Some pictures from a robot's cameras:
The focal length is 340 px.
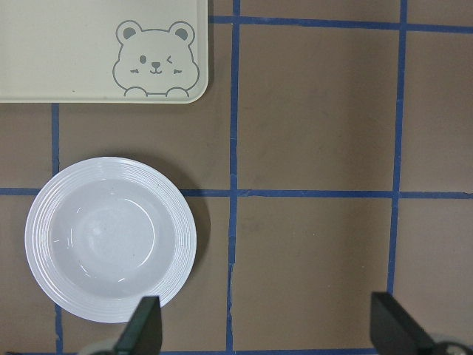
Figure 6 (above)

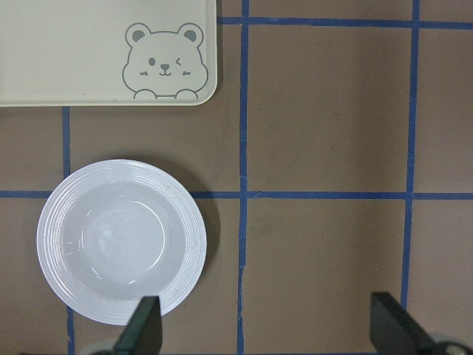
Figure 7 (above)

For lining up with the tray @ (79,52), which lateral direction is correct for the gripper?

Left

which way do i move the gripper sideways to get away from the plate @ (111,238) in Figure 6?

Right

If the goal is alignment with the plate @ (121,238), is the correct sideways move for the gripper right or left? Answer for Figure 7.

Left

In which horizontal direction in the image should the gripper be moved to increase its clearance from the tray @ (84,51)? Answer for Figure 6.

Right

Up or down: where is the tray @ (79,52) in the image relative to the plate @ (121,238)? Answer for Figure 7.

Up

